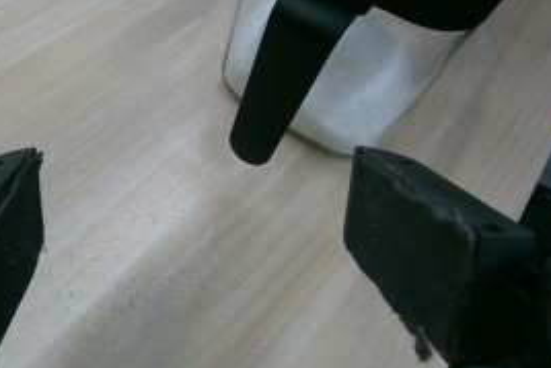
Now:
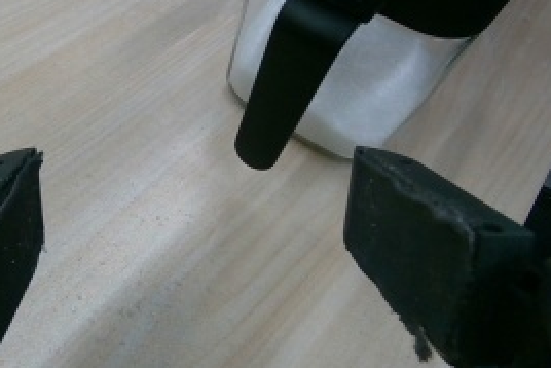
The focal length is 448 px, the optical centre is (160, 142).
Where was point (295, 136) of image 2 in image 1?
[290, 132]
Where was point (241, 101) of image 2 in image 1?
[236, 96]
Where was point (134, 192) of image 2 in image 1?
[127, 187]
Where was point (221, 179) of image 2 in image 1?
[215, 175]
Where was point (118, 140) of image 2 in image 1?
[111, 135]
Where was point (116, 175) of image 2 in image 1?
[109, 171]
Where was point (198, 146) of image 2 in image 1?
[192, 142]
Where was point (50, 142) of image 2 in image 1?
[42, 137]
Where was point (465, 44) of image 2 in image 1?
[462, 38]
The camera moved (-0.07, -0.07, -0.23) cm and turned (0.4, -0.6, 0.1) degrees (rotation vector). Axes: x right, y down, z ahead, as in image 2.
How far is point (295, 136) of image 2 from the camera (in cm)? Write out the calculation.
Same point in image 1: (290, 132)
Lens distortion: small
With the camera's turn undone = (290, 132) rotated by (-0.4, 0.6, -0.1) degrees = (295, 135)
Disparity in y = 135 - 136 = -1 px, too small to triangulate
Estimated depth ≈ 18.4 cm
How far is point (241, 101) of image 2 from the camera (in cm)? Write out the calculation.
Same point in image 1: (236, 96)
Lens distortion: small
With the camera's turn undone = (236, 96) rotated by (-0.4, 0.6, -0.1) degrees = (241, 99)
Disparity in y = 99 - 101 = -2 px, too small to triangulate
Estimated depth ≈ 19.3 cm
